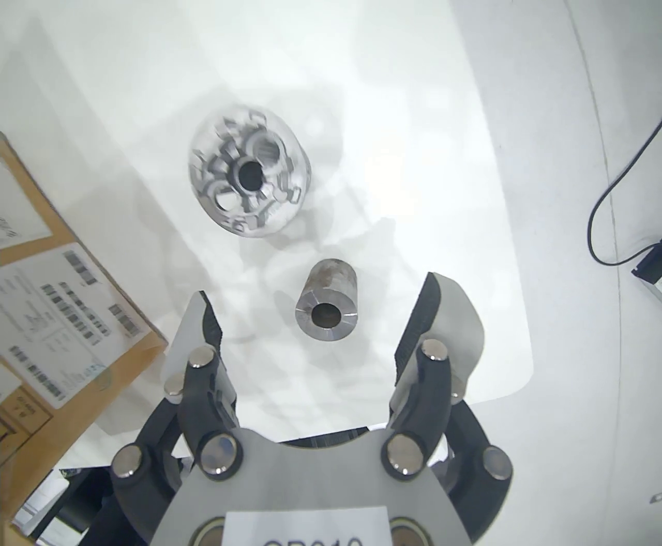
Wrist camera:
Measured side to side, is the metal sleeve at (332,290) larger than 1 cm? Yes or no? Yes
